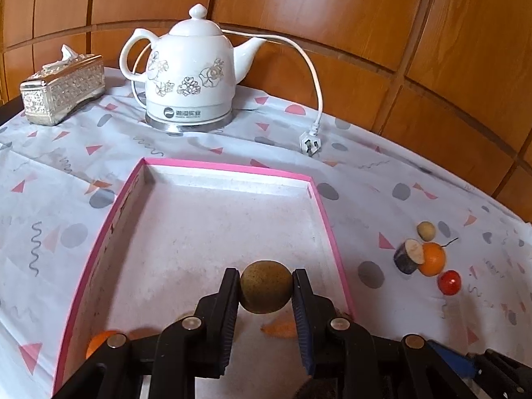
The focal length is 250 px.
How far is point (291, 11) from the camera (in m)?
0.345
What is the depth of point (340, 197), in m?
0.299
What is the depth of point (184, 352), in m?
0.063
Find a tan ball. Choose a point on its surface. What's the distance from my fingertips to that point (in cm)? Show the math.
Where the fingertips would meet: at (262, 274), depth ≈ 13.1 cm
Tan ball: at (267, 282), depth ≈ 10.8 cm
Ahead = object depth - fingertip depth = 10.8 - 13.1 = -2.3 cm
Right of the fingertips ≈ 0.2 cm
Down from the fingertips ≈ -0.2 cm
Distance = √(ahead² + right² + down²) = √((-2.3)² + 0.2² + (-0.2)²) = 2.3 cm
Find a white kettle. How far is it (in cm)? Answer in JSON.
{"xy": [195, 68], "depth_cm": 29.1}
